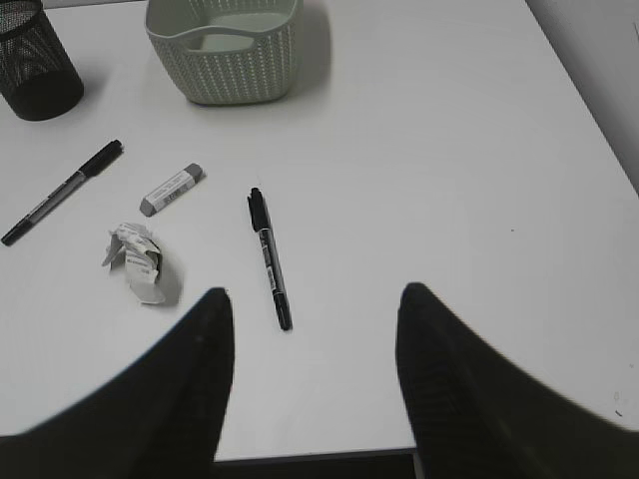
Can you tell how far the paper at [136, 260] is from the camera? I need it in inches.
Answer:
14.9 inches.
nearer the camera? the pen at [269, 258] or the surface at [558, 17]
Answer:
The pen at [269, 258].
Report the depth value at the surface at [498, 429]. I need it in inches.
Answer:
2.6 inches.
